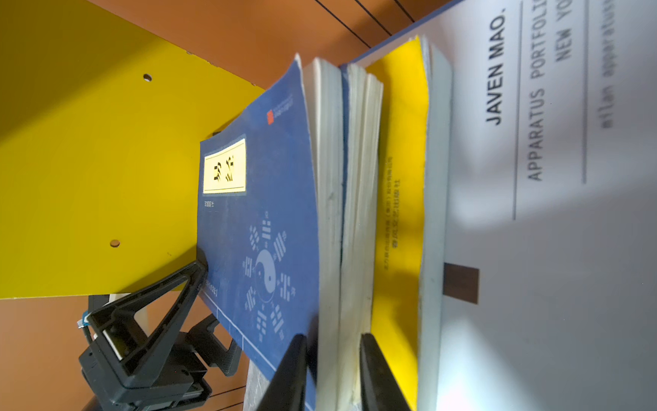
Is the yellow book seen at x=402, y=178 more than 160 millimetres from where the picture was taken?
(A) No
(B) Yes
(A)
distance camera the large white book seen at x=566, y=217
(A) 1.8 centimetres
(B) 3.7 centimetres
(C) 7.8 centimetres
(C)
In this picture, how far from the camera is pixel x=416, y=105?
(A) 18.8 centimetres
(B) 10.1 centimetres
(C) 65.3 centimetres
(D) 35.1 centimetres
(B)
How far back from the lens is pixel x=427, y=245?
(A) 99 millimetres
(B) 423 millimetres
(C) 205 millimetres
(A)
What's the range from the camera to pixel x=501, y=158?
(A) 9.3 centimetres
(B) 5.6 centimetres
(A)
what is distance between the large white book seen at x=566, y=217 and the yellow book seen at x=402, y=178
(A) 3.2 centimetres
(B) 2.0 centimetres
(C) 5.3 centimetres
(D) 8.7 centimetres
(C)
